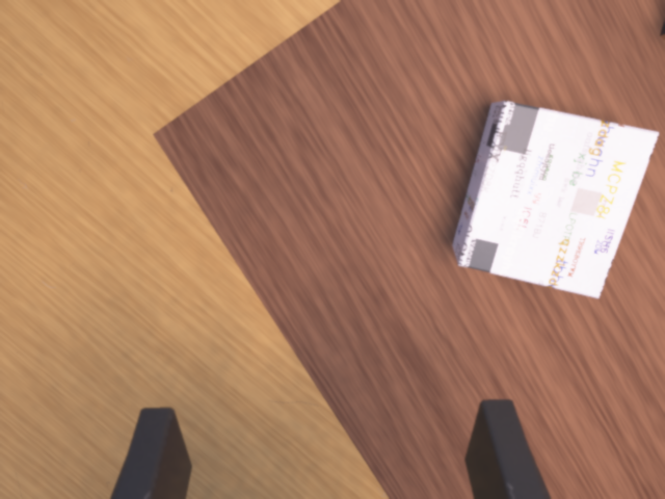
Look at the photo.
Query: What depth would a depth sensor at the camera report for point (258, 447)?
Result: Roughly 274 millimeters.
Query: What depth would a depth sensor at the camera report for the box at (551, 197)?
Result: Roughly 187 millimeters.
Query: What depth would a depth sensor at the camera report for point (455, 388)?
Result: Roughly 247 millimeters.
Query: What depth would a depth sensor at the camera report for point (78, 51)?
Result: Roughly 237 millimeters.
Query: What depth would a depth sensor at the camera report for point (81, 60)?
Result: Roughly 238 millimeters.
Query: What depth would a depth sensor at the camera report for point (653, 343)?
Result: Roughly 228 millimeters.
Query: Point (258, 362) further away than point (655, 225)? Yes or no?
Result: Yes.
Query: How far apart are point (258, 447) and the box at (551, 197) in real space, point to point?
Result: Roughly 189 millimeters.
